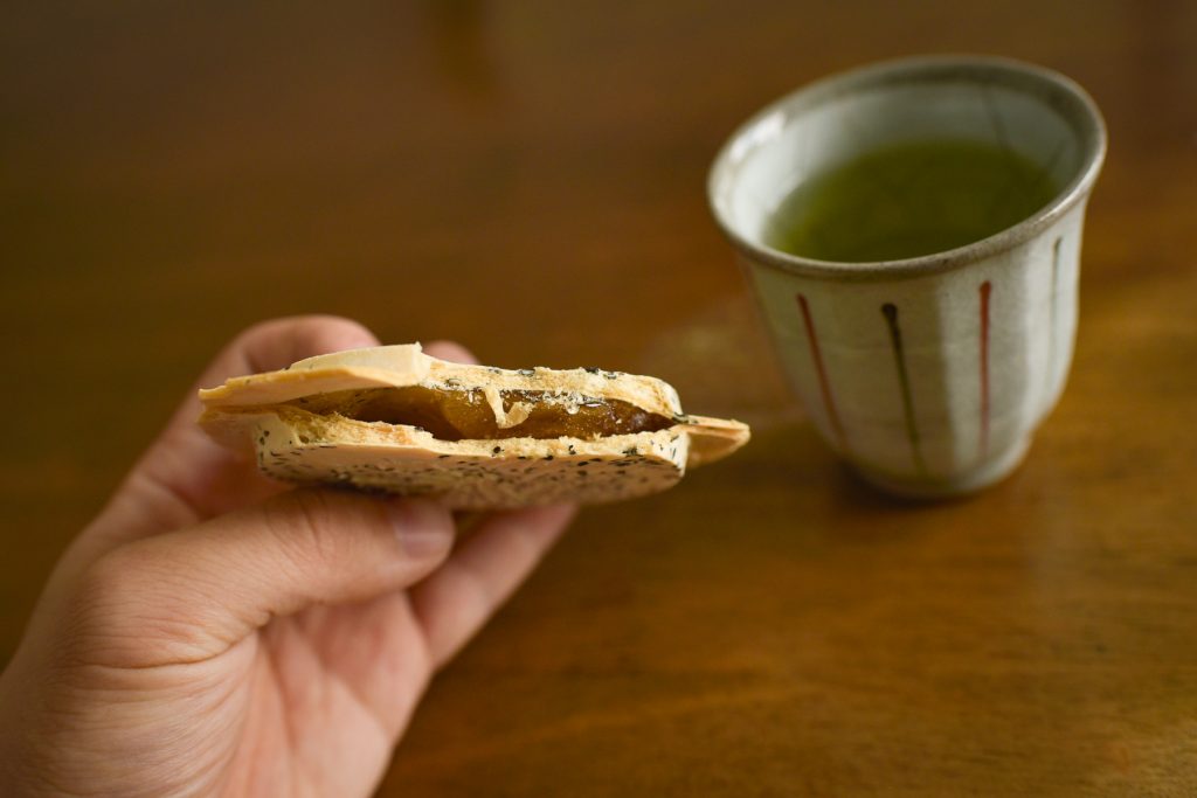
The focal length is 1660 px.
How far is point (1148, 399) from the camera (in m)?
0.349
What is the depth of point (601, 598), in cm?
34.0
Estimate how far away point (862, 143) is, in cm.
34.2
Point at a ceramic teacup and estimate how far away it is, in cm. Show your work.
Position in the image: (925, 314)
Edges: (910, 60), (935, 494)
Size in the image = √((935 − 910)² + (494 − 60)²) = 435 px
Actual size ≈ 8.3 cm
Distance = focal length × actual size / size in the image = 1660 × 8.3 / 435 = 31.7 cm
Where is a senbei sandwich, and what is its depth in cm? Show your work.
Position in the image: (463, 430)
Edges: (205, 415), (741, 444)
Size in the image = √((741 − 205)² + (444 − 415)²) = 537 px
Actual size ≈ 8.9 cm
Distance = focal length × actual size / size in the image = 1660 × 8.9 / 537 = 27.5 cm
